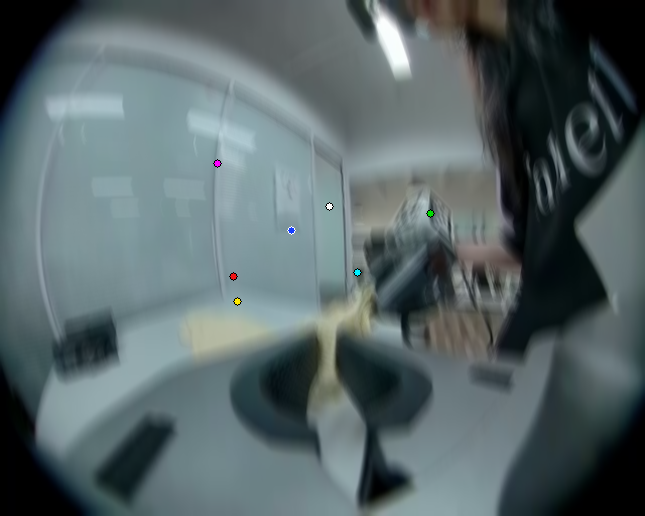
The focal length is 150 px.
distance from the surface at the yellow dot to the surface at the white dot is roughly 68.7 inches
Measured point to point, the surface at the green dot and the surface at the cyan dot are 104.6 inches apart.
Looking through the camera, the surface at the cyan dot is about 109.0 inches away.
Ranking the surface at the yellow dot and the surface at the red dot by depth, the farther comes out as the surface at the red dot.
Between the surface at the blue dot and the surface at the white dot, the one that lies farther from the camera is the surface at the white dot.
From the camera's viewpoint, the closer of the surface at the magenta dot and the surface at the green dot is the surface at the green dot.
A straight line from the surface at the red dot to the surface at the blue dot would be 27.9 inches long.
